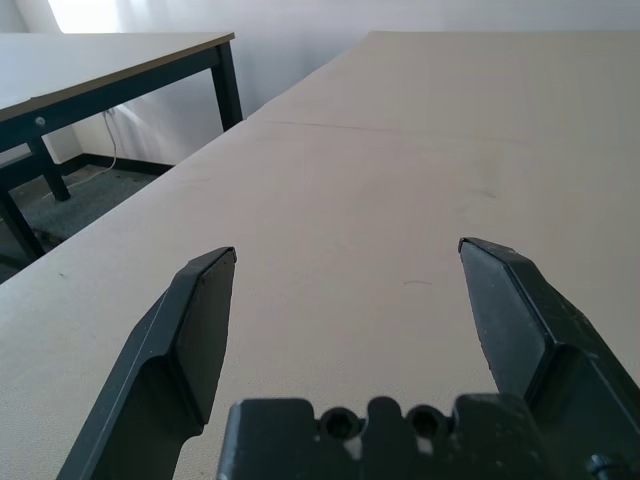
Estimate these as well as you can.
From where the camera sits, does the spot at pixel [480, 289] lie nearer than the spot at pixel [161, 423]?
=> No.
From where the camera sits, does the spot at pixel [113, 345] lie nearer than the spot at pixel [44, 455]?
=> No.
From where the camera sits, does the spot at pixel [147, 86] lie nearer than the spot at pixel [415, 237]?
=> No.
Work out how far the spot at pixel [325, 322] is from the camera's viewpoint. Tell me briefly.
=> Maybe 8.7 in.
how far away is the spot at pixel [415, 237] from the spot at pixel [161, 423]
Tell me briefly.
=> approx 8.9 in
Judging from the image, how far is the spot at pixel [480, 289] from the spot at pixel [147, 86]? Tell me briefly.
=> Best guess: 39.0 in.
